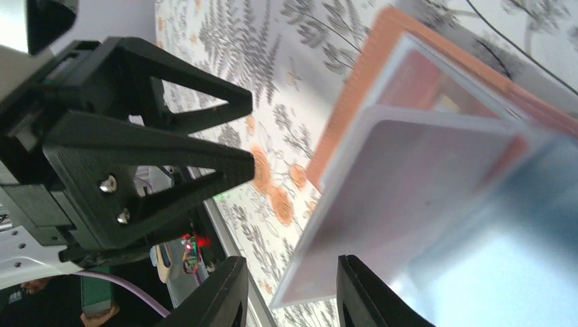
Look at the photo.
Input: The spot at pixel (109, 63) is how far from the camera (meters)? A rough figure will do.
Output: 0.15
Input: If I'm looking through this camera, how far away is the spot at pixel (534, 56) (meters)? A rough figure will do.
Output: 0.09
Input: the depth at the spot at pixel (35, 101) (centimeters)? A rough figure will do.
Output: 12
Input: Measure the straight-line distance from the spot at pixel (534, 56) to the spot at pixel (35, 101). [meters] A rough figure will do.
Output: 0.19
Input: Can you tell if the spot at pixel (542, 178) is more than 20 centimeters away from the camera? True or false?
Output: false
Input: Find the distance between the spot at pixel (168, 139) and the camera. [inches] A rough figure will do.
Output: 5
